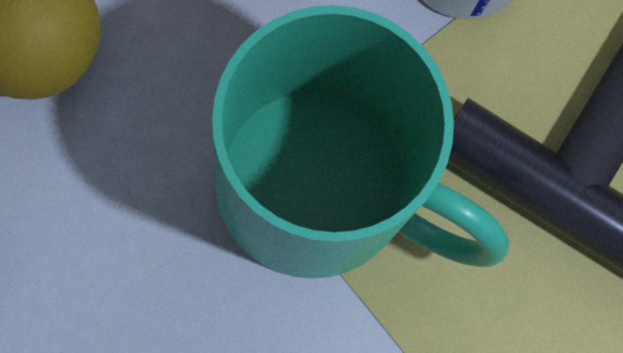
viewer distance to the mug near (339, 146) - 540 mm
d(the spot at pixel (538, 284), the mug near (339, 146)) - 99 mm
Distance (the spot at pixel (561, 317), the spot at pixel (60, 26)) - 231 mm
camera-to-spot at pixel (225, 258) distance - 535 mm
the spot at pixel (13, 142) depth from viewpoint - 538 mm
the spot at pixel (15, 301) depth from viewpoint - 526 mm
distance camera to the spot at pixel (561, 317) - 537 mm
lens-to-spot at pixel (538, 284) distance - 539 mm
